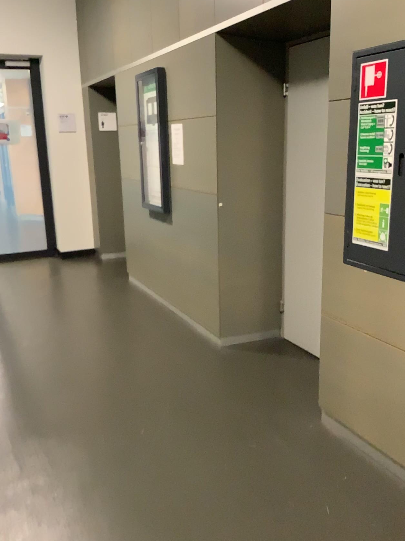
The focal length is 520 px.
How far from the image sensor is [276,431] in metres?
2.63

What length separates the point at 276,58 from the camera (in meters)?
3.40

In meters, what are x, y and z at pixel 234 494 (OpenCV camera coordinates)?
(0.13, 0.93, 2.18)

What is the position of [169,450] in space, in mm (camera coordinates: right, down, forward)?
(-157, 858, 2485)

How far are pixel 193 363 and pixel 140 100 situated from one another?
2.47m

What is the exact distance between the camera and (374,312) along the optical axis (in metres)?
2.24

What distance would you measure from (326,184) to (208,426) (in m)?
1.35

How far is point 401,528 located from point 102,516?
1.15m

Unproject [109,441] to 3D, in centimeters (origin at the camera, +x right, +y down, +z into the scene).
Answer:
(-46, 84, 256)

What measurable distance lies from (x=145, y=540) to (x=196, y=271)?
2169 millimetres

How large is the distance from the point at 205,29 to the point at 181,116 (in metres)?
0.71

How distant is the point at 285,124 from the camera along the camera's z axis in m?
3.46

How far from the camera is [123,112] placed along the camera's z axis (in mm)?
4818

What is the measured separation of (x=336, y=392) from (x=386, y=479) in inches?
17.4

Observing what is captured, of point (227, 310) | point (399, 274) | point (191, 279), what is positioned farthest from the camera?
point (191, 279)

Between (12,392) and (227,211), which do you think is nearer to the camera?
(12,392)

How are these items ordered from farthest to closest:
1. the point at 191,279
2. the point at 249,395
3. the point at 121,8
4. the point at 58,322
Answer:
the point at 121,8
the point at 58,322
the point at 191,279
the point at 249,395

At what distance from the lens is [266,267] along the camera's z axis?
3.70 meters

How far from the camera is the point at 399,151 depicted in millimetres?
1988

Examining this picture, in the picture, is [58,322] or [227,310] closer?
[227,310]

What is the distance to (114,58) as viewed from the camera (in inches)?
193

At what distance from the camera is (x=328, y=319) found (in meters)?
2.51

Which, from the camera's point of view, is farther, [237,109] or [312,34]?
[237,109]
